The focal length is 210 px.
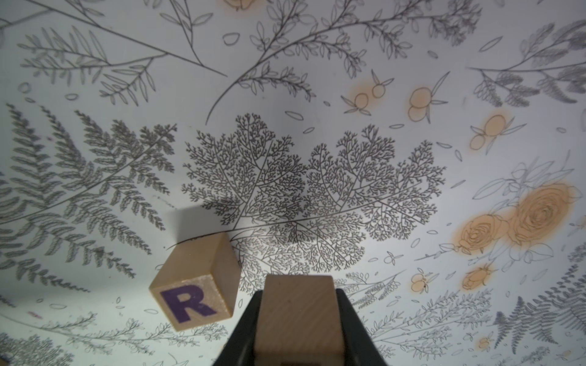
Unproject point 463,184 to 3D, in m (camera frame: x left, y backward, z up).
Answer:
(-0.098, -0.120, 0.000)

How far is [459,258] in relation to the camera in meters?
0.141

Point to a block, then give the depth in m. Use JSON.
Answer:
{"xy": [298, 313], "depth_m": 0.074}

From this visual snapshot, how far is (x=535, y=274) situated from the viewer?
0.155 meters

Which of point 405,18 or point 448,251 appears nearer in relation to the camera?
point 405,18

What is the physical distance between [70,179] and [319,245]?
0.130 metres

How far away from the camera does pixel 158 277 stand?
0.307 ft

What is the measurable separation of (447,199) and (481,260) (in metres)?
0.061

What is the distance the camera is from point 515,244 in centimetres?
14.2

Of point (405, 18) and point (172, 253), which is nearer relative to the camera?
point (405, 18)

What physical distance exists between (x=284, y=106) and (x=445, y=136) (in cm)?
8.6

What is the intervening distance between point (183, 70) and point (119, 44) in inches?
0.96

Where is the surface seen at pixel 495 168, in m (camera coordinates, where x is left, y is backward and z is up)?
(-0.116, -0.118, 0.009)

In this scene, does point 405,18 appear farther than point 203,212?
No

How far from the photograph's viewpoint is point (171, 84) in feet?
0.288

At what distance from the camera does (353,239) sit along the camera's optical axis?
0.126 meters

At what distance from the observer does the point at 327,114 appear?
99 mm

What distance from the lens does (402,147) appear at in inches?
4.27
